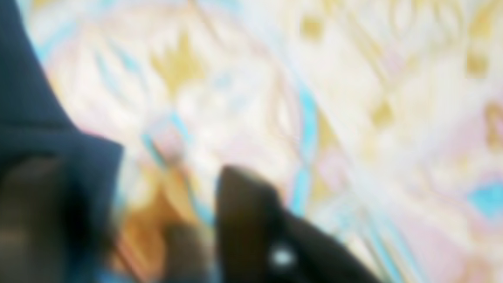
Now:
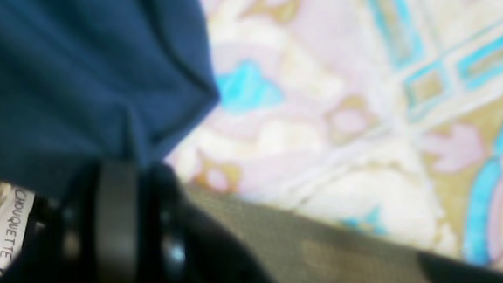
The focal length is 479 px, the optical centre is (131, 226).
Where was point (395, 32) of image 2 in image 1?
out of view
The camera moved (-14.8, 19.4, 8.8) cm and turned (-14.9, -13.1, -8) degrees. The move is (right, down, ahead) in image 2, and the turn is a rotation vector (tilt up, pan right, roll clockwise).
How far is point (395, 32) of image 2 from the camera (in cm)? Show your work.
Same point in image 1: out of view, so can't triangulate
Depth by eye: about 10.7 cm
